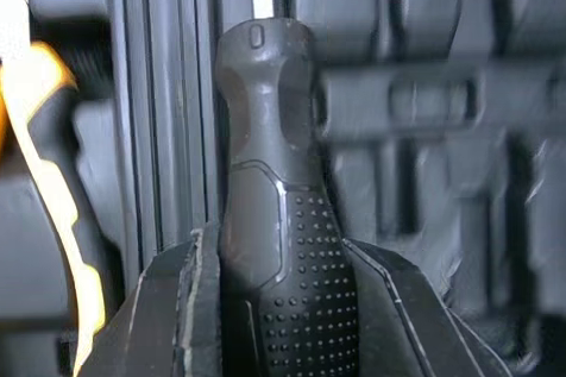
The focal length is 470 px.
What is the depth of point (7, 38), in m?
0.12
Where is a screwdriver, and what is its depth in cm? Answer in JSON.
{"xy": [289, 288], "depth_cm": 7.6}
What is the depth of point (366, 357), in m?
0.07
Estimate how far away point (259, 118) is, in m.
0.09
